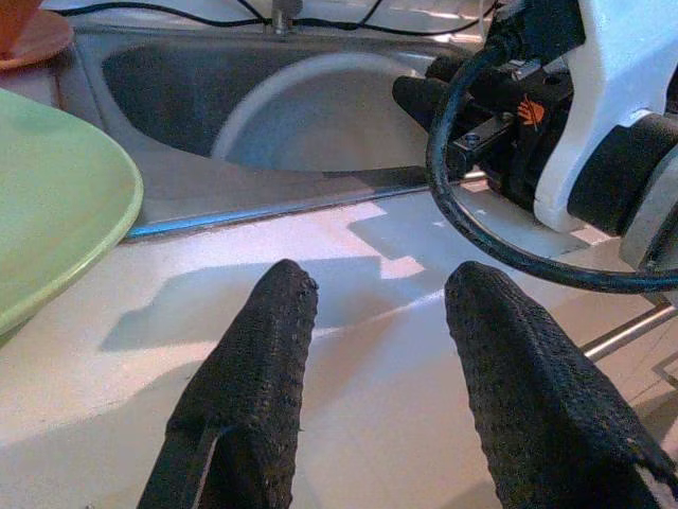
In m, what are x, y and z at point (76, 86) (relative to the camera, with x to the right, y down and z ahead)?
(-0.178, -0.114, 0.284)

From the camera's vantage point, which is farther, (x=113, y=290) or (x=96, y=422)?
(x=113, y=290)

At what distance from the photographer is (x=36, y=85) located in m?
0.274

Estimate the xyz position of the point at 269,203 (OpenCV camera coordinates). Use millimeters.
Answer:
(-32, -23, 188)

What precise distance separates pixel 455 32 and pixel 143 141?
648 mm

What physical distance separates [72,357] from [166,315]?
2.7cm

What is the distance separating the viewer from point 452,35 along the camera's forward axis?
2.306 feet

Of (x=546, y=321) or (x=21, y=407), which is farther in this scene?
(x=21, y=407)

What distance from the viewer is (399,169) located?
220 mm

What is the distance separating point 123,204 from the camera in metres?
0.149

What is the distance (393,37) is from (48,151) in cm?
57.4

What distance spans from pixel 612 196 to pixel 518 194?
0.043m

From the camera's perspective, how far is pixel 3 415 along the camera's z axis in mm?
102

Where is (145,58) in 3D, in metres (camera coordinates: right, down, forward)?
(-0.194, -0.194, 0.417)

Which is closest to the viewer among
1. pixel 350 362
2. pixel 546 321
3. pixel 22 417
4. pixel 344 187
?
pixel 546 321

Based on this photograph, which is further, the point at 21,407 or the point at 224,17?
the point at 224,17

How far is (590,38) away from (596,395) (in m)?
0.118

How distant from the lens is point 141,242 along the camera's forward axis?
15.3 centimetres

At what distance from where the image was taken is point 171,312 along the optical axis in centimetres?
13.4

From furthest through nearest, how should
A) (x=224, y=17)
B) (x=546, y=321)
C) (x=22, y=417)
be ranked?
(x=224, y=17) > (x=22, y=417) > (x=546, y=321)

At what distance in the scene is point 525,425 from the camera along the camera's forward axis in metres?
0.063

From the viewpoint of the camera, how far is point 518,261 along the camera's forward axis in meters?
0.118

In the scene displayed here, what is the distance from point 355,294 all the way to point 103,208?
0.092 meters
